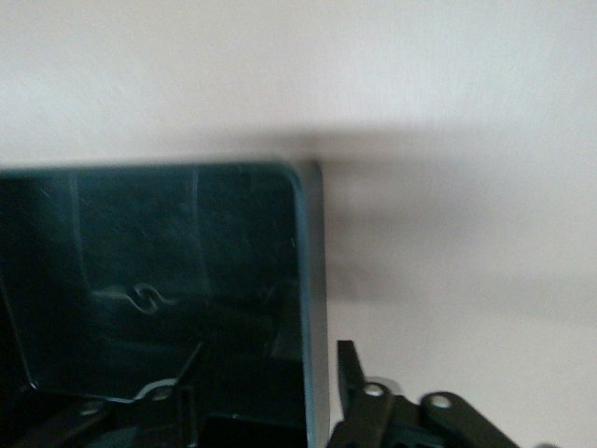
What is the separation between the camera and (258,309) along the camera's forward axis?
255 mm

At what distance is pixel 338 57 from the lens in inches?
8.49

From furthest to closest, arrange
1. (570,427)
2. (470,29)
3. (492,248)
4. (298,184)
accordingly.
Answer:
1. (570,427)
2. (492,248)
3. (470,29)
4. (298,184)

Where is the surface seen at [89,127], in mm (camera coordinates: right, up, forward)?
(-159, 73, 268)

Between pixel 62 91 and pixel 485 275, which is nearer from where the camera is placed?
pixel 485 275

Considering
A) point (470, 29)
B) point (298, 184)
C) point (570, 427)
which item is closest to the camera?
point (298, 184)

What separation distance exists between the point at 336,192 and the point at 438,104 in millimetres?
81

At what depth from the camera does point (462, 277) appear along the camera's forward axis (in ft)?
0.773

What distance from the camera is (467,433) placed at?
0.092m

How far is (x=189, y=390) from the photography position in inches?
4.68

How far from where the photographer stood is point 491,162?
0.699 feet

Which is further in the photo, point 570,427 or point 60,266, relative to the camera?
point 60,266

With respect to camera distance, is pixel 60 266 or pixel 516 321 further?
pixel 60 266

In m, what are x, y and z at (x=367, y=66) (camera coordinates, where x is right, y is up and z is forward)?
(0.039, 0.094, 0.213)

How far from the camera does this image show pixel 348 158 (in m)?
0.232

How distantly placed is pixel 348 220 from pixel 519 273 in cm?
11.3

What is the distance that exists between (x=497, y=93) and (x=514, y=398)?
8.07 inches

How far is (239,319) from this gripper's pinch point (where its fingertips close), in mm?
105

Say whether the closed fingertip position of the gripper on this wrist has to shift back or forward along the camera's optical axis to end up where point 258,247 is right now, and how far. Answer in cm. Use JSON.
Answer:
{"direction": "forward", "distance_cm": 7.3}

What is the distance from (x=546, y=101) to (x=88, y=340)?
376 millimetres

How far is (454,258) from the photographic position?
9.18 inches

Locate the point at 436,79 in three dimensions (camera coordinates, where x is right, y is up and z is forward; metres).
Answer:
(0.078, 0.084, 0.207)

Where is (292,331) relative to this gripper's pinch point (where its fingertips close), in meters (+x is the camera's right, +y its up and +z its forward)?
(0.005, -0.015, 0.090)

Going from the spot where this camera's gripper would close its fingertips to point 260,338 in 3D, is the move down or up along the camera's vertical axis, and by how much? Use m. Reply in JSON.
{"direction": "down", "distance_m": 0.022}

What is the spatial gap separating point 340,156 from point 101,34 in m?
0.184

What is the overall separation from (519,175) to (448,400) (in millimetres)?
159

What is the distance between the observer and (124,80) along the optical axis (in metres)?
0.251
